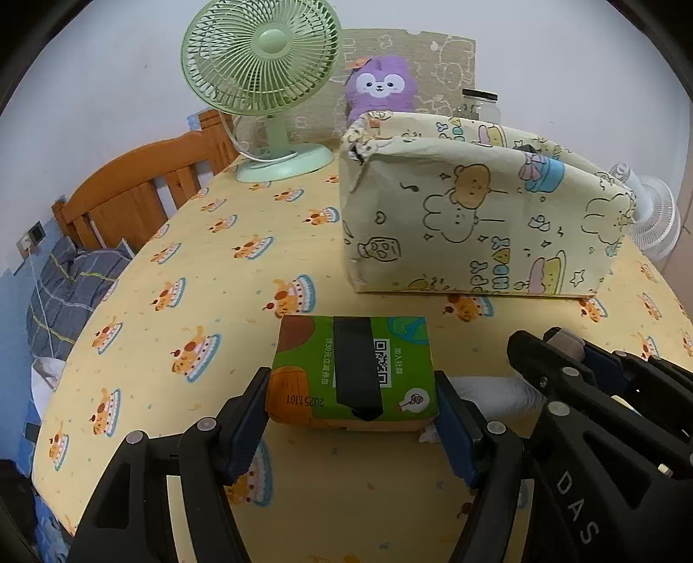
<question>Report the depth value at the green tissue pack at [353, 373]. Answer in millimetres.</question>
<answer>~106 millimetres</answer>
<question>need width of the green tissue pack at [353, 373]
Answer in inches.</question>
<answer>~2.6 inches</answer>
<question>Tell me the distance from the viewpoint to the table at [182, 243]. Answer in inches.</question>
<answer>~9.9 inches</answer>
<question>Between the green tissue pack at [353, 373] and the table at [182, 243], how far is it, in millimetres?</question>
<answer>~258 millimetres</answer>
